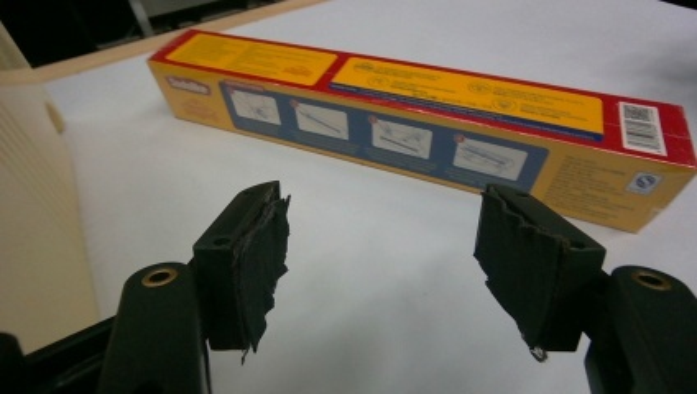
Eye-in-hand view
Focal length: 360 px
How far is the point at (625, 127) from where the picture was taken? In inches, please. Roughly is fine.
7
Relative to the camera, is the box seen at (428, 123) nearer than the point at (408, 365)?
no
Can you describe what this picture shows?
Two dark gripper fingers are open above a white surface, with a long red and yellow printed box lying behind them and a cream-coloured panel at the left.
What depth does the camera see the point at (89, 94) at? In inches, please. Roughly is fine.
13
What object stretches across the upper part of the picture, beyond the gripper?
It is a long cardboard box.
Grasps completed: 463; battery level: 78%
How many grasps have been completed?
463 grasps
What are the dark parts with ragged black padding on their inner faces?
They are the two fingers of a gripper.
